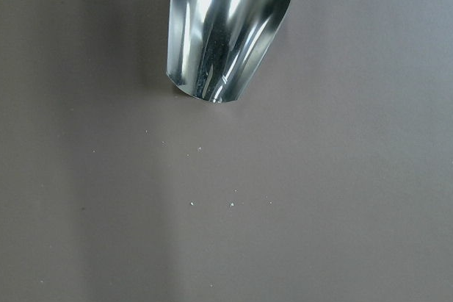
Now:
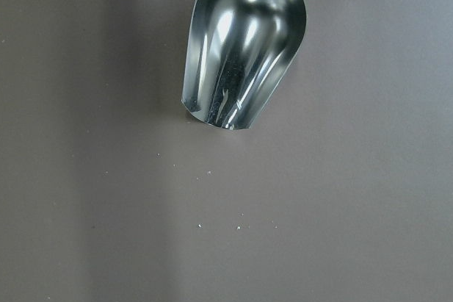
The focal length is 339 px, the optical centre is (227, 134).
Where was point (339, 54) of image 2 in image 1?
[331, 19]
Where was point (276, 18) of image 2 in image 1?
out of view
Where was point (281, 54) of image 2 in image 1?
[269, 19]
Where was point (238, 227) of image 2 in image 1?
[232, 204]
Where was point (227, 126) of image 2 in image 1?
[214, 100]
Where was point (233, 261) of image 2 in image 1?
[228, 239]
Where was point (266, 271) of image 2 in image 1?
[261, 247]
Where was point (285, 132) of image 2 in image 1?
[277, 104]
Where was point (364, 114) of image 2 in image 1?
[359, 82]
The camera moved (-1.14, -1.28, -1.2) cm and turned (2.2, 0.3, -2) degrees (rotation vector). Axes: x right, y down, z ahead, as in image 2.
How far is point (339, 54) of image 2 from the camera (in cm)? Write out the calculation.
Match in image 1: (331, 19)
Lens distortion: small
Corrected for the turn = (331, 19) rotated by (-2.2, -0.3, 2) degrees = (332, 37)
Disparity in y = 37 − 54 = -17 px
Pixels from centre = 37 − 134 = -97 px
Depth = (focal length × move down − pixels from centre × move ahead) / disparity = (339 × (-1.28) − (-97) × (-1.2)) / (-17) = (-433.92 − 116.4) / (-17) = -550.32 / (-17) = 32.4 cm
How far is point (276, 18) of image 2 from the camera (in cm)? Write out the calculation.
Match in image 1: out of view, so can't triangulate
Depth by eye ≈ 29.3 cm
